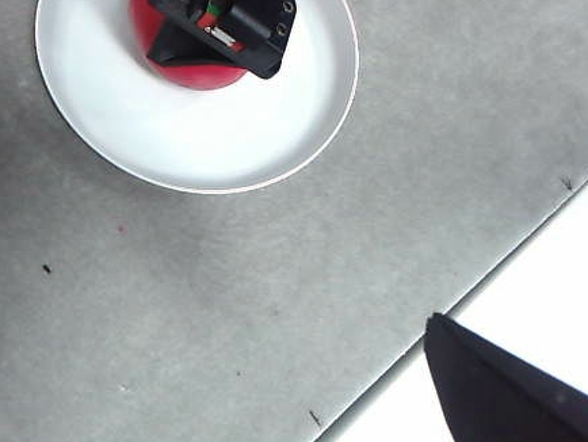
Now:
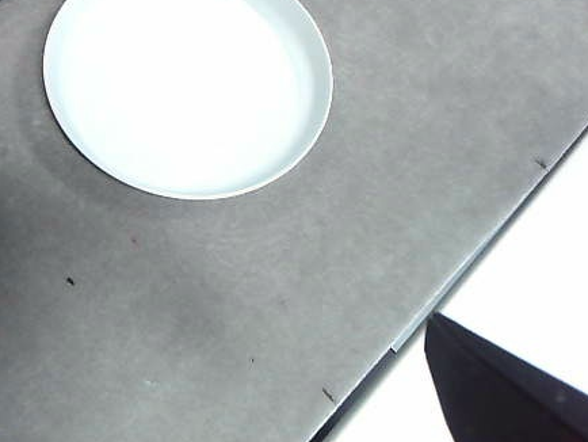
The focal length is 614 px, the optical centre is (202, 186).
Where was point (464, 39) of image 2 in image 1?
[502, 37]
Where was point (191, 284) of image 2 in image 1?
[180, 283]
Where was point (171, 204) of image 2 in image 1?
[165, 192]
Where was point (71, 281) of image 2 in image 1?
[47, 269]
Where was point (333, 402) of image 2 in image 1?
[320, 425]
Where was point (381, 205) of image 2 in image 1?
[393, 214]
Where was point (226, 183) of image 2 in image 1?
[229, 175]
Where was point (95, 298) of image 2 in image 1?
[72, 291]
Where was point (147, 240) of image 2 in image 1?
[135, 230]
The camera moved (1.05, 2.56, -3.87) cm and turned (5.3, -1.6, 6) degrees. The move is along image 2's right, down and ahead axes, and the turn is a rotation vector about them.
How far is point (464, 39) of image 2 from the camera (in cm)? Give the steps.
Match in image 1: (502, 37)
Lens distortion: small
Corrected for the turn = (502, 37) rotated by (-5.3, 1.6, -6) degrees = (503, 63)
Disparity in x = 503 - 464 = 39 px
Pixels from centre = 503 - 202 = 301 px
Depth = (focal length * move right - pixels from centre * move ahead) / disparity = (614 * 1.05 - 301 * (-3.87)) / 39 = (644.7 - (-1164.87)) / 39 = 1809.57 / 39 = 46.4 cm
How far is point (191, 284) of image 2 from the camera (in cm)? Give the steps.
Match in image 1: (180, 283)
Lens distortion: small
Corrected for the turn = (180, 283) rotated by (-5.3, 1.6, -6) degrees = (210, 343)
Disparity in y = 343 - 284 = 59 px
Pixels from centre = 343 - 186 = 157 px
Depth = (focal length * move down - pixels from centre * move ahead) / disparity = (614 * 2.56 - 157 * (-3.87)) / 59 = (1571.84 - (-607.59)) / 59 = 2179.43 / 59 = 36.9 cm
